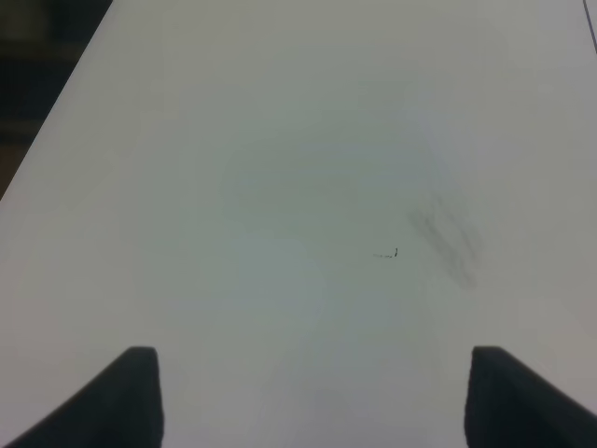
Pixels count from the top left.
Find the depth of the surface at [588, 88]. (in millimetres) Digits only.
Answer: 496
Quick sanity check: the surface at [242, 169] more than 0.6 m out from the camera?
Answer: no
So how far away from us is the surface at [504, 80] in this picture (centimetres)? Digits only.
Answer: 50.7
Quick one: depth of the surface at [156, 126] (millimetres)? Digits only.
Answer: 503
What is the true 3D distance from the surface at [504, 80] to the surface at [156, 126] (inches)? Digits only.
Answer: 12.2
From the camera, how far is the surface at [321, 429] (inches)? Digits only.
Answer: 13.9
